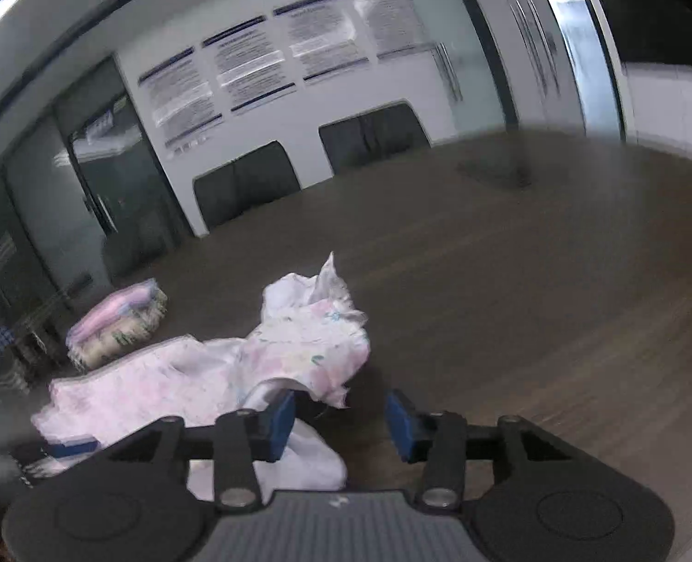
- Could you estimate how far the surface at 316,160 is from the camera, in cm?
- 301.1 cm
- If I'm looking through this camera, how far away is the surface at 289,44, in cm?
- 257.2 cm
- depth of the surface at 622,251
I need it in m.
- 0.295 m
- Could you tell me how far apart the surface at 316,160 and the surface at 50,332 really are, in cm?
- 276.9 cm
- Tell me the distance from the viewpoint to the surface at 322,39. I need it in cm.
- 259.2 cm
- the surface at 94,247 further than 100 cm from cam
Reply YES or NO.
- YES
